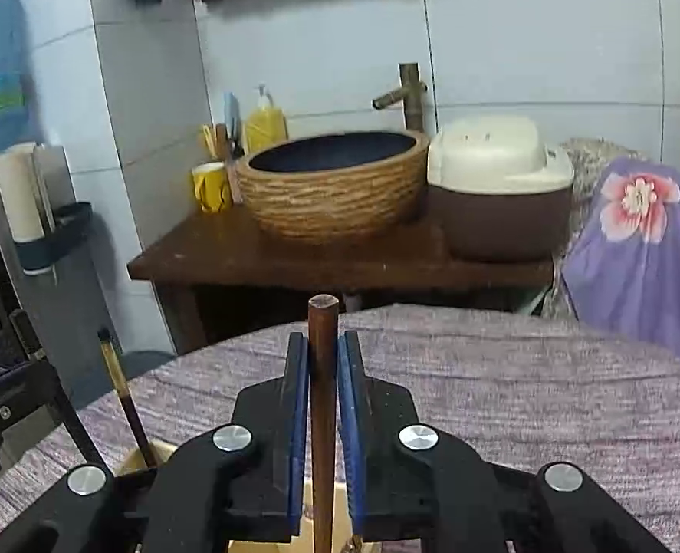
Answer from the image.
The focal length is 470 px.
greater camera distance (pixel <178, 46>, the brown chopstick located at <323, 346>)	Pixel <178, 46>.
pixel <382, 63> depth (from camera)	103 centimetres.
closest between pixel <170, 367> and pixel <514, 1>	Pixel <170, 367>.
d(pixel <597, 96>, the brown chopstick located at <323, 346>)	111 centimetres.
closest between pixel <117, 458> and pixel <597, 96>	Pixel <117, 458>.
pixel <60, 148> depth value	86 centimetres.
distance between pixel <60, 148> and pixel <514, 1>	107 centimetres.
